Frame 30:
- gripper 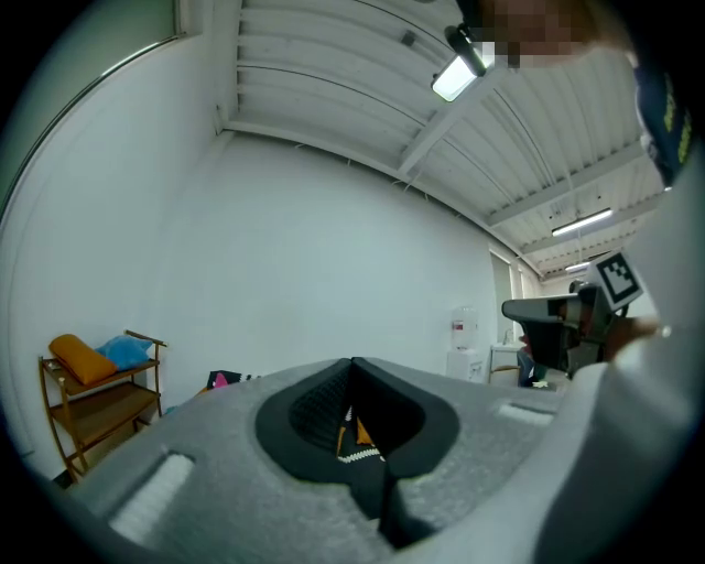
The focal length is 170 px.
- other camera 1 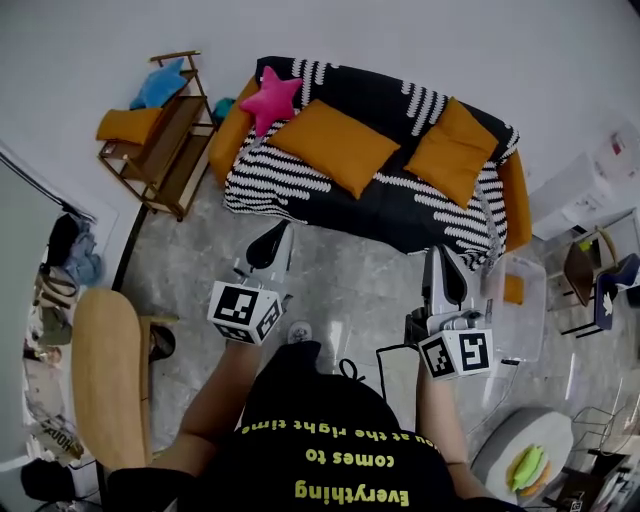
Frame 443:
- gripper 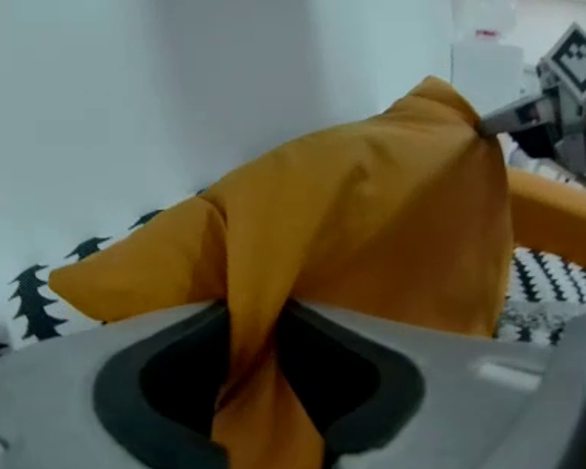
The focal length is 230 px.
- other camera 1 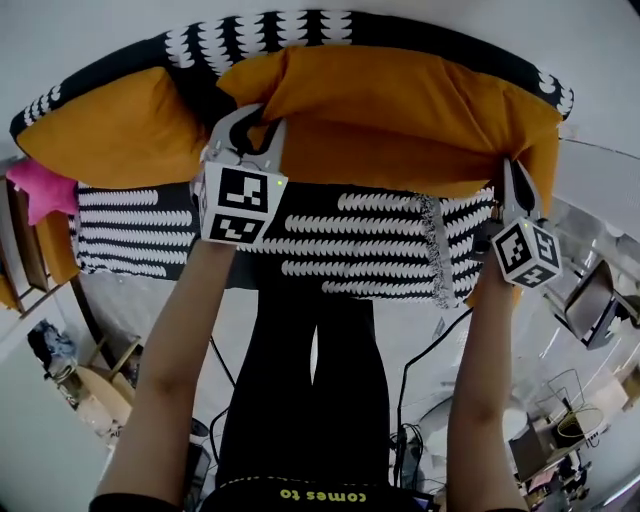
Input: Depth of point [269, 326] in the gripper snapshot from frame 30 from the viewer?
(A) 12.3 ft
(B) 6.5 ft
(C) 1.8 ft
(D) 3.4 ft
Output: (D)
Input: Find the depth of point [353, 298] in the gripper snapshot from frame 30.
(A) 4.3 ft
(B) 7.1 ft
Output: (A)
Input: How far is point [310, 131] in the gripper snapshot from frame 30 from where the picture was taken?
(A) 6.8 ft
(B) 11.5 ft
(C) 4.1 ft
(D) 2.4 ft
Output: (C)
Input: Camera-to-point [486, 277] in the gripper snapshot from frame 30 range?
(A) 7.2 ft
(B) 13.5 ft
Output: (A)
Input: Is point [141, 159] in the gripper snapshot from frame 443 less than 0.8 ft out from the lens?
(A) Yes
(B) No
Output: (A)
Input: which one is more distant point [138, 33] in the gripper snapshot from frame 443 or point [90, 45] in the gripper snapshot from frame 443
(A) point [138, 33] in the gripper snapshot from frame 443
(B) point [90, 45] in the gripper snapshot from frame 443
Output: (A)
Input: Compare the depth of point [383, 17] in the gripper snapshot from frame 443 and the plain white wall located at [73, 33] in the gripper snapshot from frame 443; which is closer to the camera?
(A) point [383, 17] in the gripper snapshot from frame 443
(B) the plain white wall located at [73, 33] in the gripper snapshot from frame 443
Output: (B)
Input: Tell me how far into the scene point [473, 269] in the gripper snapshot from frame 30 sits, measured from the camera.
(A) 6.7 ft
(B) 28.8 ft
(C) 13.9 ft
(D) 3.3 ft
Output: (A)
